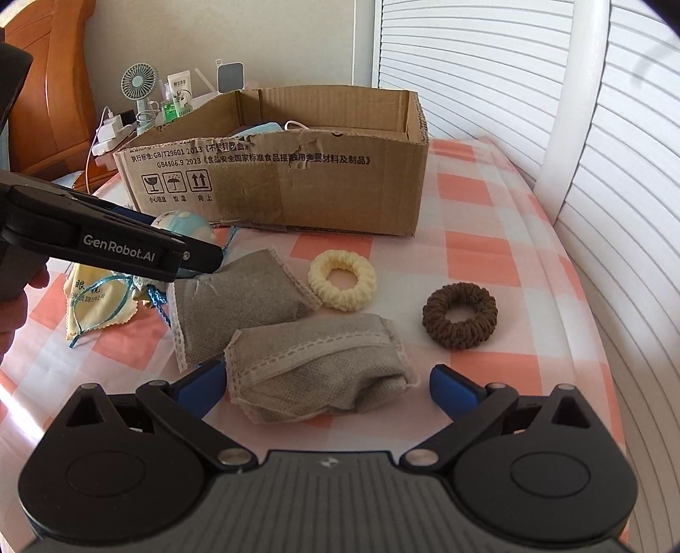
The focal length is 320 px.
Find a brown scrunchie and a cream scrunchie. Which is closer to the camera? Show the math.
Brown scrunchie: at (463, 334), depth ≈ 15.8 cm
Cream scrunchie: at (345, 300), depth ≈ 18.5 cm
Compare the depths: 15.8 < 18.5
Closer to the camera: brown scrunchie
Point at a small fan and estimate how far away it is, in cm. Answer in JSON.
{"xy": [138, 81], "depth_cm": 55.5}
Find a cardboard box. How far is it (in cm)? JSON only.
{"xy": [352, 173], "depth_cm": 19.8}
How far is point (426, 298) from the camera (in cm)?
19.4
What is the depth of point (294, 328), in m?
0.16
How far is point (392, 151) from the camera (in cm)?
18.2
